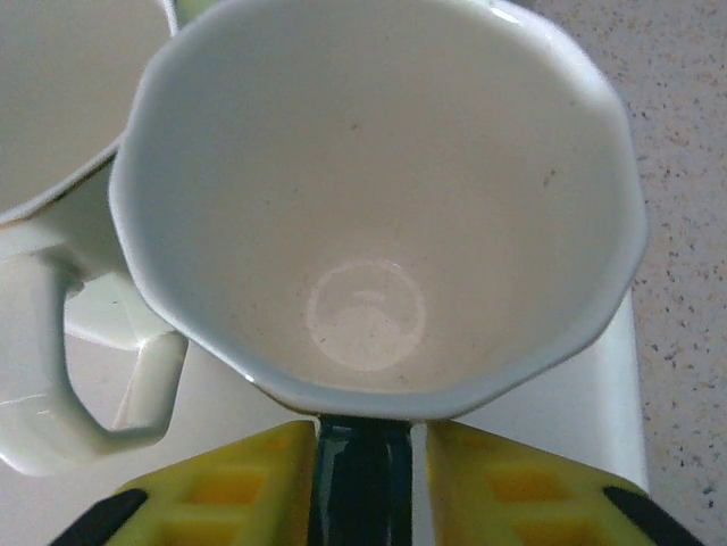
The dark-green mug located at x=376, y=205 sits 12 cm from the camera.
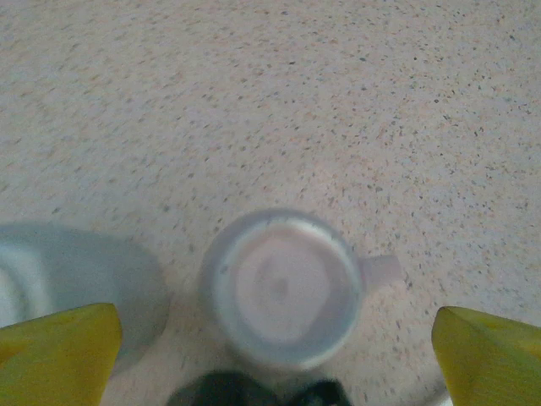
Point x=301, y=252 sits 12 cm from the camera.
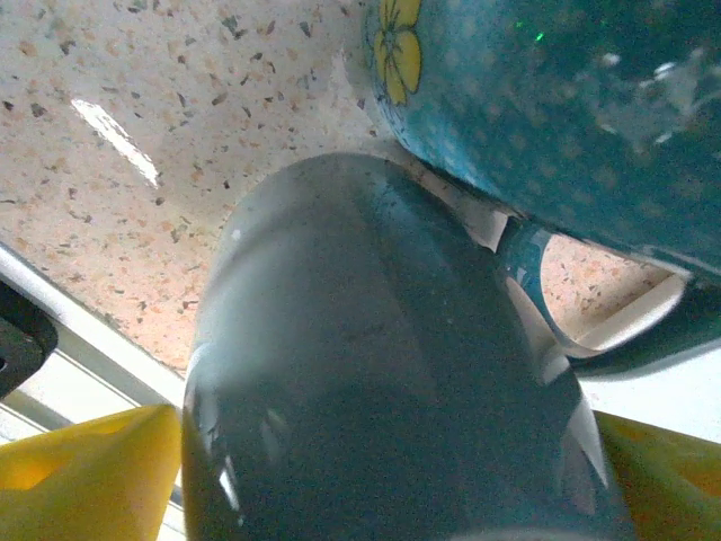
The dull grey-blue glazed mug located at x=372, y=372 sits 6 cm from the camera.
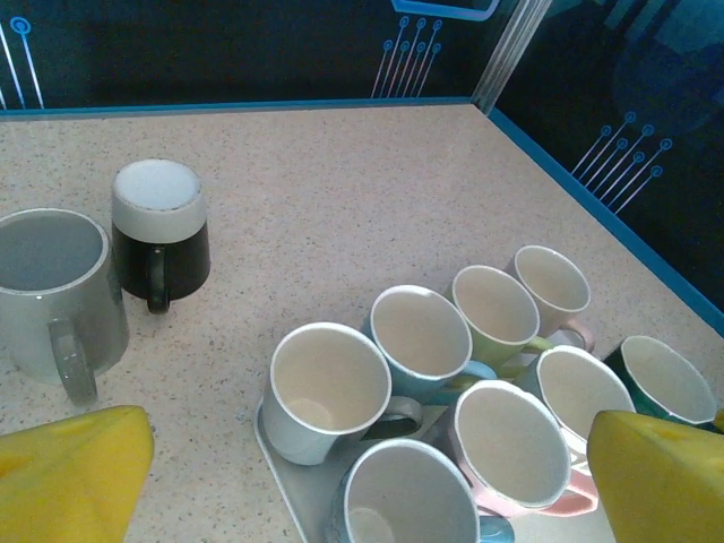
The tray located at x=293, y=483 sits 33 cm from the camera.
